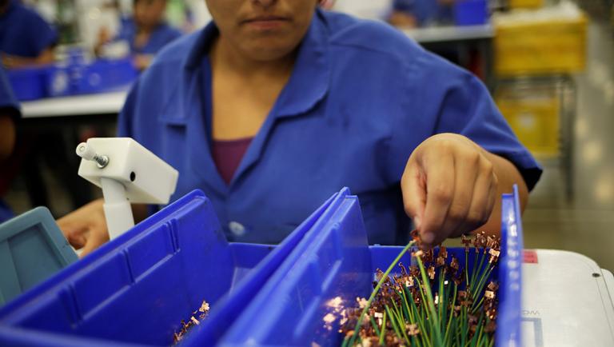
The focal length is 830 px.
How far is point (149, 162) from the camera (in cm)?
160.8
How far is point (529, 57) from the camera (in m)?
3.768
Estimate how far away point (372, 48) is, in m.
1.965
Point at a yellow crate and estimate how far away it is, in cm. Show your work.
Position in the image: (540, 47)
Endpoints: (495, 52), (585, 42)
Size in pixels = √((585 - 495)² + (52 - 42)²) = 91 px
True size ≈ 40.4 cm
Distance from the camera = focal length · true size / size in pixels = 830 · 40.4 / 91 = 368.5 cm
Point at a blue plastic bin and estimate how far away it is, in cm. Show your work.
Position in the image: (103, 76)
Endpoints: (73, 80), (137, 71)
Size in pixels = √((137 - 73)² + (80 - 71)²) = 65 px
True size ≈ 28.1 cm
Distance from the camera = focal length · true size / size in pixels = 830 · 28.1 / 65 = 358.8 cm
